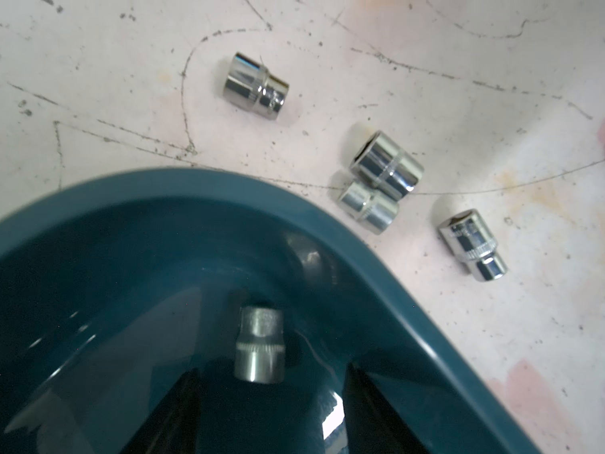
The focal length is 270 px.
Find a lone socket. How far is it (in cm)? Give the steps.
Position in the image: (260, 347)
Edge pixels: (235, 344), (285, 346)
Span in the image = sqrt((285 - 235)^2 + (346 - 344)^2) = 50 px
True span: about 1.8 cm
Distance from the camera = focal length * true span / span in the image = 270 * 1.8 / 50 = 9.7 cm
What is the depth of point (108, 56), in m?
0.12
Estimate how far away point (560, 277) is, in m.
0.14
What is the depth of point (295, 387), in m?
0.11
